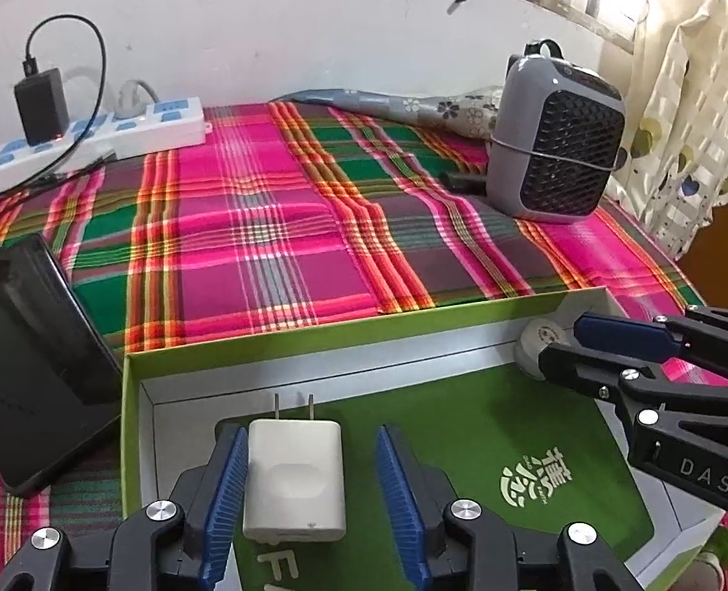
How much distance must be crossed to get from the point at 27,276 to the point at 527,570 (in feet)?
0.835

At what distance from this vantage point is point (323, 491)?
113 millimetres

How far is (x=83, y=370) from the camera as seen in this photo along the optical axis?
136 millimetres

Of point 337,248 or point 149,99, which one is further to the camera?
point 149,99

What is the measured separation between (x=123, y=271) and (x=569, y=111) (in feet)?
0.995

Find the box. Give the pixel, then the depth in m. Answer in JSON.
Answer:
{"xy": [246, 344], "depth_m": 0.135}

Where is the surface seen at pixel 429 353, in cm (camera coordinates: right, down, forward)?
(3.0, 2.6, 17.6)

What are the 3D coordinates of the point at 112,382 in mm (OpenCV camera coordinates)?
(-102, 34, 136)

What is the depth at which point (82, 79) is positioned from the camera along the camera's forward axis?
316 millimetres

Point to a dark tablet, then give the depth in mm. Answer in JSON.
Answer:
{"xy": [35, 364], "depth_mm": 132}

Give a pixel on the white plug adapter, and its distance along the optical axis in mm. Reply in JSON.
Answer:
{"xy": [296, 485], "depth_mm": 113}

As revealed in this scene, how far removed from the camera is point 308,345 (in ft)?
0.480

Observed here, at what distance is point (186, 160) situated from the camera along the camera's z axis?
28.7 centimetres

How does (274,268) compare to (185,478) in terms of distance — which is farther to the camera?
(274,268)

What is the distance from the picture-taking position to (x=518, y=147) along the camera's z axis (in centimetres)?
25.3

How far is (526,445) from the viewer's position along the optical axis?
0.521 feet

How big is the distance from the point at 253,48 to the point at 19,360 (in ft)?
1.298

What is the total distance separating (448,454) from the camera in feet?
0.493

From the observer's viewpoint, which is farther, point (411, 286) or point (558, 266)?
point (558, 266)

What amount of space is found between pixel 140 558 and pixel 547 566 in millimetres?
82
